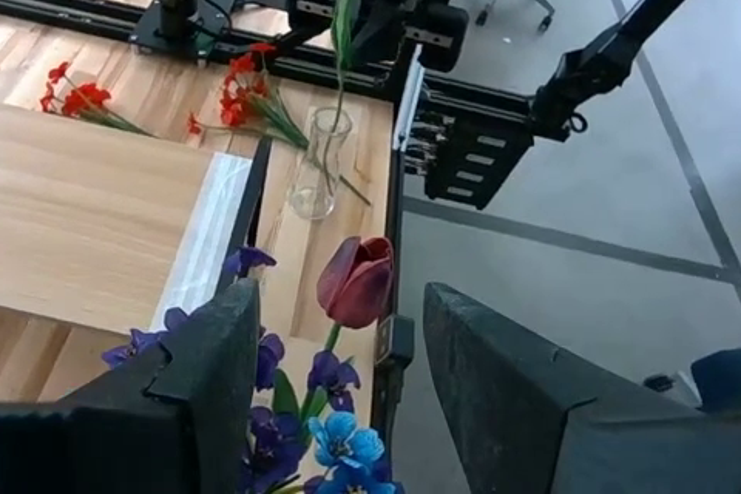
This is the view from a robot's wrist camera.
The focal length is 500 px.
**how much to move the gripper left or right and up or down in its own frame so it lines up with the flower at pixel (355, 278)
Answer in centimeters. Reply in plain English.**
Move the gripper 1.4 cm right and 5.1 cm down.

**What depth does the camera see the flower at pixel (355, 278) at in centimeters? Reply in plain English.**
I'd estimate 23.6 cm.

